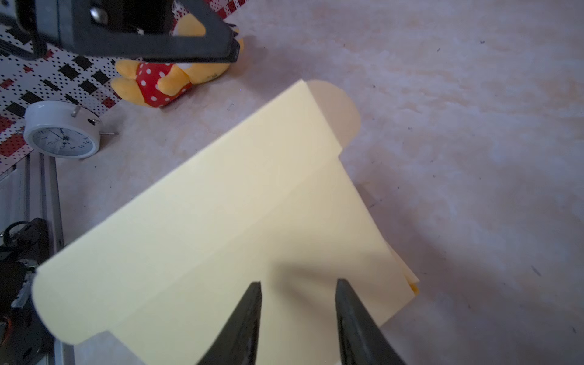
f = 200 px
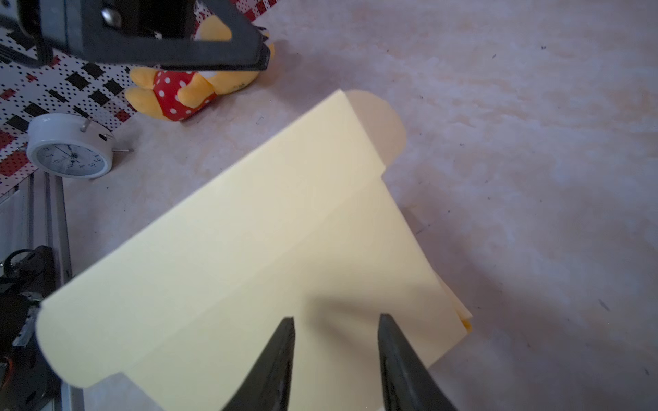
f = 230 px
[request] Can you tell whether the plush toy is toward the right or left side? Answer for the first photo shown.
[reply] left
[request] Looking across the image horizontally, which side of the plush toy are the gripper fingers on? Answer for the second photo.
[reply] right
